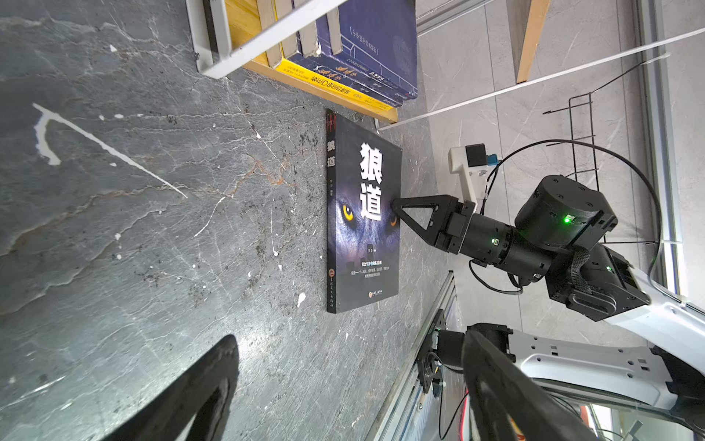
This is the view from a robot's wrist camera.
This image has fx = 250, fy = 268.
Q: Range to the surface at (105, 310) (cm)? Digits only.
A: 11.8
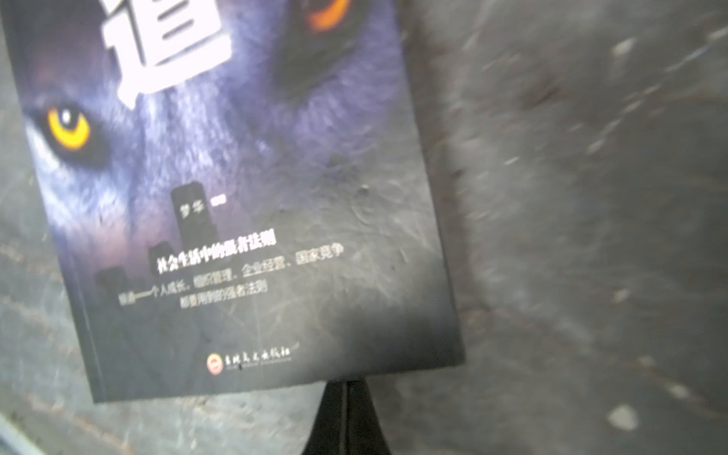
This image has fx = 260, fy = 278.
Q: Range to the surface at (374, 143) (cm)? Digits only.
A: 7.6
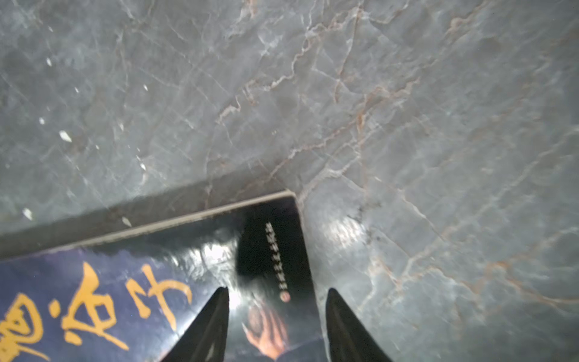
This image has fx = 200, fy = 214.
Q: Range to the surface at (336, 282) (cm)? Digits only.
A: 13.2
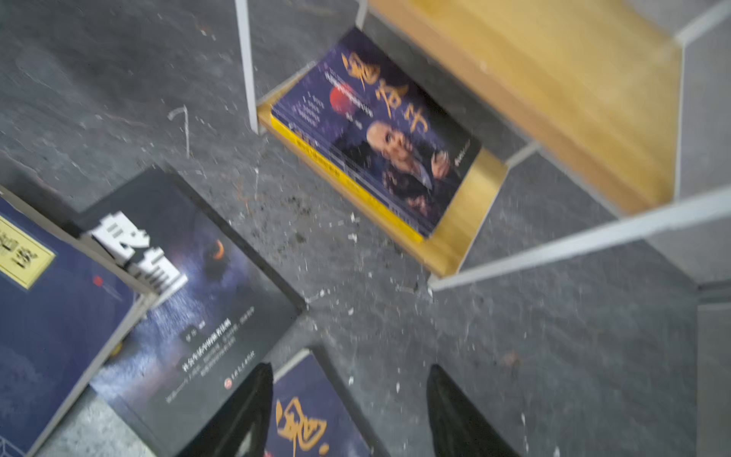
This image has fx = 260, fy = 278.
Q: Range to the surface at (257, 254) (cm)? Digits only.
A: 27.6
